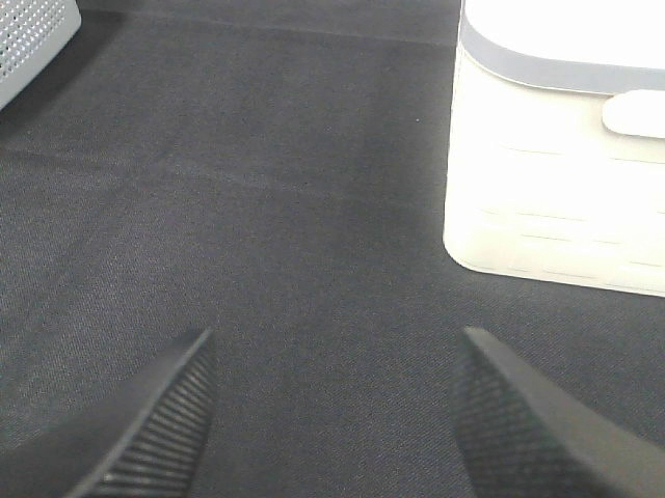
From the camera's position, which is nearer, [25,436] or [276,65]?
[25,436]

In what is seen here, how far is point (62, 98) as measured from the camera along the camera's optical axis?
593 mm

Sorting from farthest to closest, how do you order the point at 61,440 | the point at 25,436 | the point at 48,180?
the point at 48,180 > the point at 25,436 > the point at 61,440

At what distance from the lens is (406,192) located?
492mm

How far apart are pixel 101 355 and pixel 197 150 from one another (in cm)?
23.0

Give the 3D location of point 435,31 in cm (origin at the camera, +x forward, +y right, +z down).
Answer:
(68.1, 13.4, -26.0)

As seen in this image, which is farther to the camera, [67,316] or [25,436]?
[67,316]

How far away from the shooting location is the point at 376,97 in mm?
591

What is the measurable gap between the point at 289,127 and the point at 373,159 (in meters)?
0.10

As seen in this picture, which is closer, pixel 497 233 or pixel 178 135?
pixel 497 233

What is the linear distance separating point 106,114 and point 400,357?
1.364 feet

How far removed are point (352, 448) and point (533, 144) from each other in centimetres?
22.4

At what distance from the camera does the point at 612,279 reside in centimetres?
40.6

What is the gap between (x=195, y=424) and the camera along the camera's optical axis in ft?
0.33

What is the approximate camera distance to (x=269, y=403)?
1.189 feet

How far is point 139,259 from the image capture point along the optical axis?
1.455 ft

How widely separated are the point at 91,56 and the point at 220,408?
0.50 metres

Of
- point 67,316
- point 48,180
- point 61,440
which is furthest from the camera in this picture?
point 48,180

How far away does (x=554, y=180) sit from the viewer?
1.096 feet

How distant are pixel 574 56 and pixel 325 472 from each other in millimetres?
281

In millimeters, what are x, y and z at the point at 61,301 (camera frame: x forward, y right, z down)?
(418, -216, 56)

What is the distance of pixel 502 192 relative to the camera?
0.35 metres

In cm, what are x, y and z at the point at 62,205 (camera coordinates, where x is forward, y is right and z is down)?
(48.5, -25.0, -2.3)
